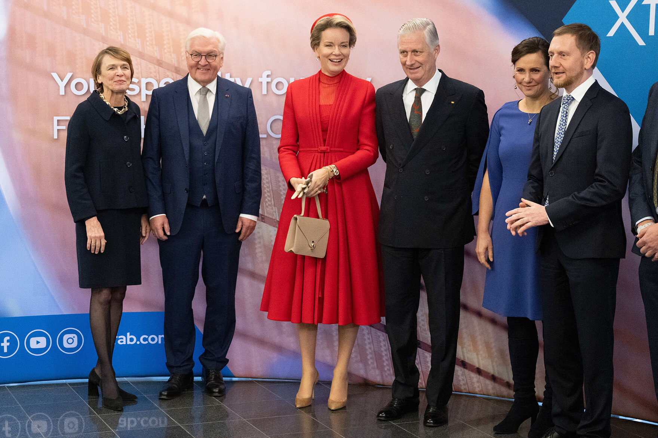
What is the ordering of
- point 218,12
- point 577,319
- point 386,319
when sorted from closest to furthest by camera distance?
point 577,319
point 386,319
point 218,12

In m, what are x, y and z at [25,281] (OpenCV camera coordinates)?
(-1.93, 0.40, 4.13)

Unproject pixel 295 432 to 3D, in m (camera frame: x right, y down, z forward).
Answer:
(-0.16, 1.04, 3.16)

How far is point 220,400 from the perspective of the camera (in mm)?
3699

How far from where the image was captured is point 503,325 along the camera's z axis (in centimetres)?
396

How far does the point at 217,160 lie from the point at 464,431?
1948mm

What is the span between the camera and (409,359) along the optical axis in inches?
132

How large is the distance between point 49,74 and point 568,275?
3.28 m

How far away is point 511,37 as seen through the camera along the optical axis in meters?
3.82

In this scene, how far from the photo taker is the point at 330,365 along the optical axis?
13.9 ft

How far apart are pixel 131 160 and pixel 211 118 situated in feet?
1.65

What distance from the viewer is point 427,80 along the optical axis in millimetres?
3268

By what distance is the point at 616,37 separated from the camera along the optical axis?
3561 mm

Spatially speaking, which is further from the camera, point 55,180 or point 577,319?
point 55,180

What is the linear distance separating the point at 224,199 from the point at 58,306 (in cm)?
141

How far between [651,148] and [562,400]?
1.18 meters

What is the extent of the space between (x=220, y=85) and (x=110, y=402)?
6.15 ft

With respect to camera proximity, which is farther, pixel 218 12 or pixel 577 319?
pixel 218 12

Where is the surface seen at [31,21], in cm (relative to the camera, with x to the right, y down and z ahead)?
(-185, -123, 404)

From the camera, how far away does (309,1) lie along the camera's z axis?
4055mm

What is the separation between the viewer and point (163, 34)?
13.5ft

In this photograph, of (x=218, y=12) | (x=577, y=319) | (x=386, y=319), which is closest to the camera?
(x=577, y=319)

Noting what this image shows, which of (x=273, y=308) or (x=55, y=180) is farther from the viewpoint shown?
(x=55, y=180)
